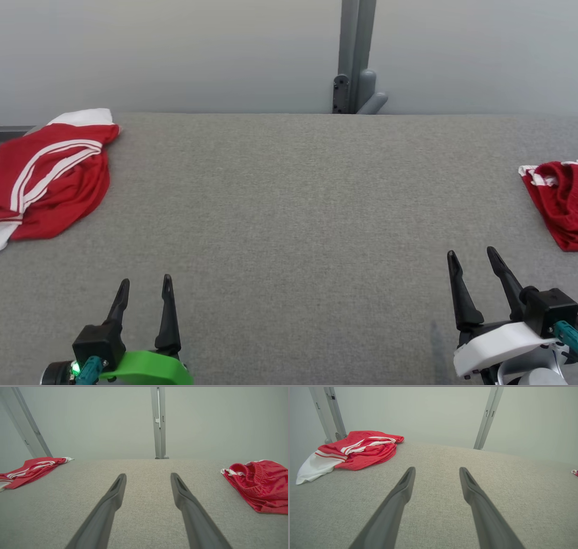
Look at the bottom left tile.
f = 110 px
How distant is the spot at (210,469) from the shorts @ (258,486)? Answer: around 151 millimetres
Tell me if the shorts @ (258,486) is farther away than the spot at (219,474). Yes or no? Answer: no
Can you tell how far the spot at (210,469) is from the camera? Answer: around 356 millimetres
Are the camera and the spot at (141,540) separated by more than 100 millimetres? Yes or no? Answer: yes
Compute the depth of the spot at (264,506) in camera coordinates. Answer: around 195 millimetres
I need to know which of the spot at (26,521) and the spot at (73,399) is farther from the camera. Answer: the spot at (73,399)
